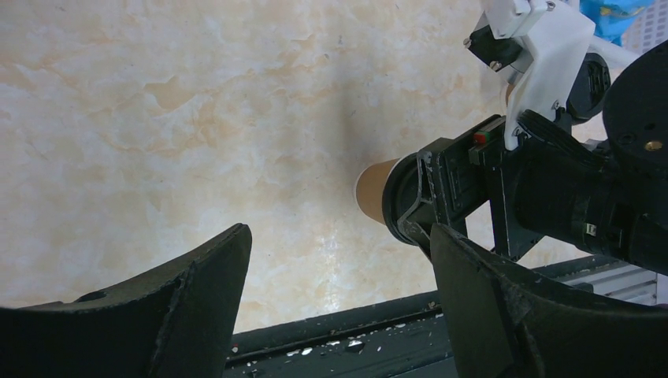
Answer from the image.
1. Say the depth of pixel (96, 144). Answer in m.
0.295 m
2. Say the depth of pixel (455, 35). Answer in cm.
44.7 cm
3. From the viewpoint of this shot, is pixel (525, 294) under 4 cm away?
no
